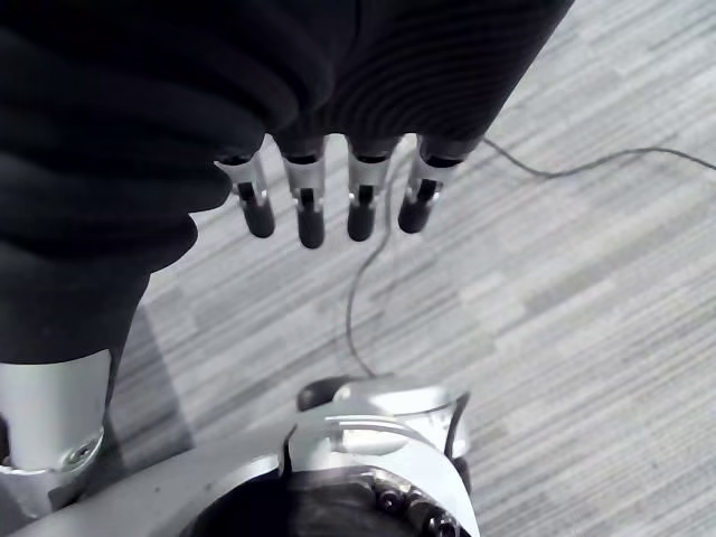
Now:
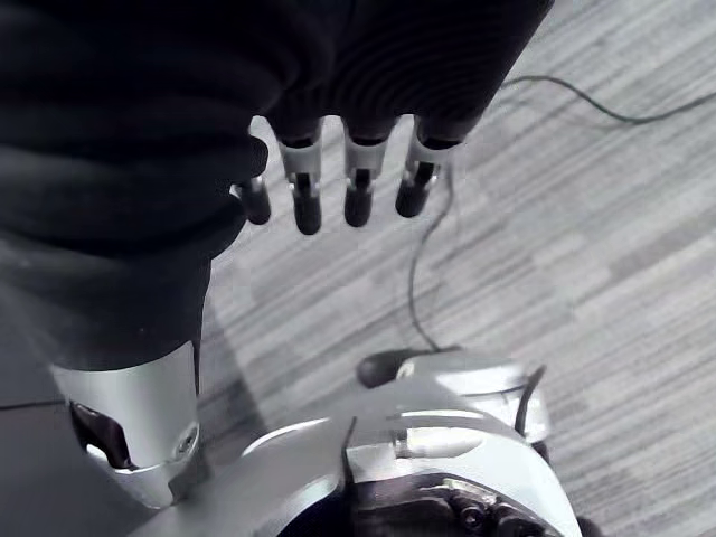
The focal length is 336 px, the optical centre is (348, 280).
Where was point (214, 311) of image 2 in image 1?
[154, 336]
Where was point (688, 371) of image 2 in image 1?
[594, 400]
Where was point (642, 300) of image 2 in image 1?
[553, 333]
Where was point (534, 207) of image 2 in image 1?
[461, 247]
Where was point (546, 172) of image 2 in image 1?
[472, 216]
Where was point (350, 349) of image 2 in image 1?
[291, 377]
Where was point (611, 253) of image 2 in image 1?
[526, 290]
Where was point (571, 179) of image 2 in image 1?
[493, 223]
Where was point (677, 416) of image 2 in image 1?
[586, 442]
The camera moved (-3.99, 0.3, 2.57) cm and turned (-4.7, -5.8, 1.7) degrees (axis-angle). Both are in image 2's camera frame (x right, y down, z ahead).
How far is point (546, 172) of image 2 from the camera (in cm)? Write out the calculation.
Match in image 1: (472, 216)
Lens distortion: small
Without the rotation = (472, 216) rotated by (4.7, 5.8, -1.7) degrees = (513, 179)
Parallax in x = 513 − 546 = -33 px
Pixels from centre = 513 − 348 = 165 px
Depth = (focal length × move right − pixels from centre × move ahead) ÷ parallax = (336 × (-3.99) − 165 × 2.57) ÷ (-33) = (-1340.64 − 424.05) ÷ (-33) = -1764.69 ÷ (-33) = 53.5 cm
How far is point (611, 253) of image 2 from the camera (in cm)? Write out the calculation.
Match in image 1: (526, 290)
Lens distortion: small
Without the rotation = (526, 290) rotated by (4.7, 5.8, -1.7) degrees = (572, 256)
Parallax in x = 572 − 611 = -39 px
Pixels from centre = 572 − 348 = 224 px
Depth = (focal length × move right − pixels from centre × move ahead) ÷ parallax = (336 × (-3.99) − 224 × 2.57) ÷ (-39) = (-1340.64 − 575.68) ÷ (-39) = -1916.32 ÷ (-39) = 49.1 cm
